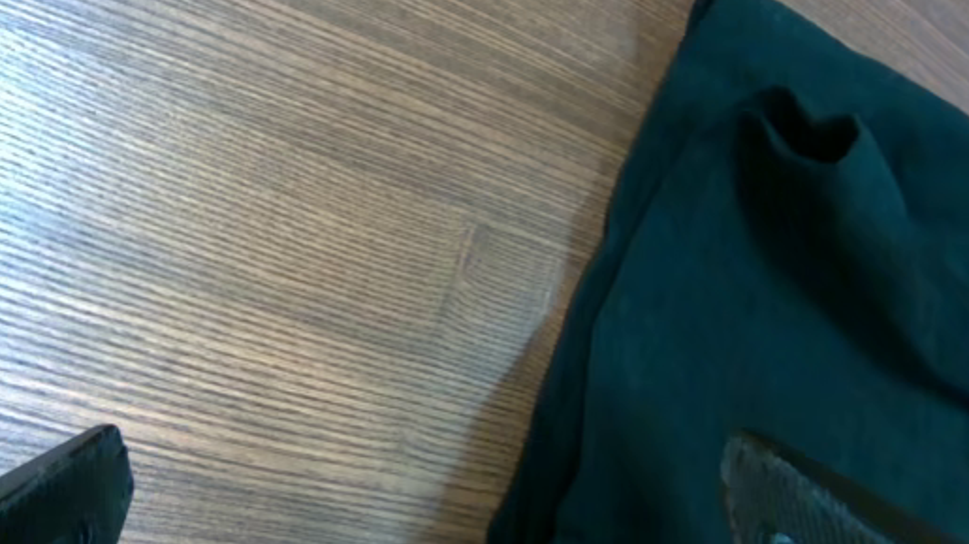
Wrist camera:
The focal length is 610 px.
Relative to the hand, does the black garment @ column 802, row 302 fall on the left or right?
right

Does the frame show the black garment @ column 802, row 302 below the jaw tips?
no

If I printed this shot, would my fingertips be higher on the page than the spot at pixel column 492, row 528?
yes

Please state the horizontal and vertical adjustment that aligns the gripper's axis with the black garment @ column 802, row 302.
right by 161 millimeters, then down by 67 millimeters

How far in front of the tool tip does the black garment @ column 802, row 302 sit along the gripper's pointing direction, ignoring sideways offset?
approx. 153 millimeters

